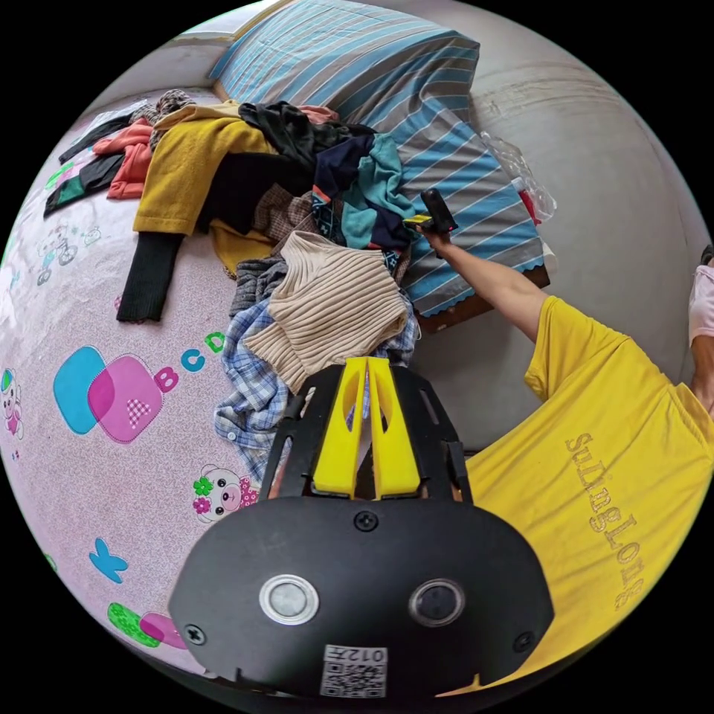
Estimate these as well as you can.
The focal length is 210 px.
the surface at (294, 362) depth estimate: 36.0 centimetres
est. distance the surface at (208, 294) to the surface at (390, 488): 45.3 centimetres
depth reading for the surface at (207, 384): 30.2 centimetres
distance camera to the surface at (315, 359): 36.3 centimetres
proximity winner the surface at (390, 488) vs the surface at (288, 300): the surface at (390, 488)
